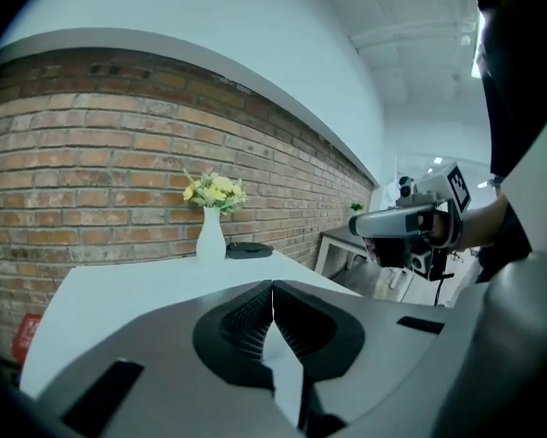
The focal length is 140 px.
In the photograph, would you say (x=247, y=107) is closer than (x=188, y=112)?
No

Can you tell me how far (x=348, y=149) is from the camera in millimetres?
899

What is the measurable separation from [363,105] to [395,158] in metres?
1.73

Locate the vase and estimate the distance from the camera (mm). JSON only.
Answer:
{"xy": [211, 237], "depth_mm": 435}

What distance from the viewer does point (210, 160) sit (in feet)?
1.48

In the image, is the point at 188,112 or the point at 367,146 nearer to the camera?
the point at 188,112

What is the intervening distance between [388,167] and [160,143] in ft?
10.13

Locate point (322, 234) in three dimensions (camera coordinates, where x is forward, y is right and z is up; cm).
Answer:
(111.1, 40.2, -13.1)

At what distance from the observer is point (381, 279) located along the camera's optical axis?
182.5 centimetres

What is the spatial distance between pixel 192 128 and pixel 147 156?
17.4 cm

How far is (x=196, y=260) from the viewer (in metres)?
0.45

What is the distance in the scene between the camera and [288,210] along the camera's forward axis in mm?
789

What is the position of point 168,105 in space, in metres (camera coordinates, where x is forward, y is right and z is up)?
(0.301, -0.334, 0.363)

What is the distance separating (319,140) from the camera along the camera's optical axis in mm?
845

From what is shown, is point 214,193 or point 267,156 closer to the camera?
point 214,193

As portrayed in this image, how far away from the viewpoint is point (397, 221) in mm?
117

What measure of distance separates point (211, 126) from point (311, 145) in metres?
0.61

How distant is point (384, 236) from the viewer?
131 millimetres
